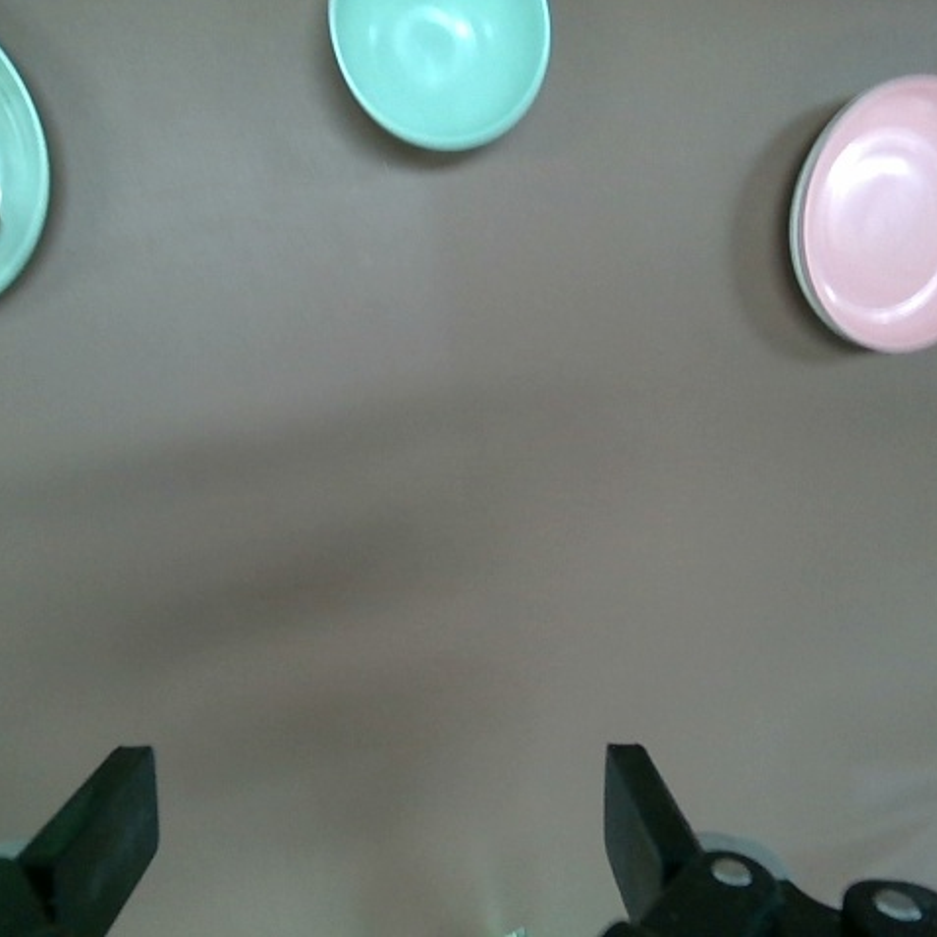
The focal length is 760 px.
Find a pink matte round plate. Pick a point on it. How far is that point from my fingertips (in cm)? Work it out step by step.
Where the fingertips would meet: at (382, 761), depth ≈ 16.4 cm
Pink matte round plate: at (906, 211), depth ≈ 60.2 cm
Ahead = object depth - fingertip depth = 60.2 - 16.4 = 43.8 cm
Right of the fingertips ≈ 39.0 cm
Down from the fingertips ≈ -27.2 cm
Straight-line distance = √(ahead² + right² + down²) = √(43.8² + 39.0² + (-27.2)²) = 64.6 cm
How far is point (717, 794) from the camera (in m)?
0.703
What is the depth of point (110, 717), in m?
0.553
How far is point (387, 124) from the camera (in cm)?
45.8
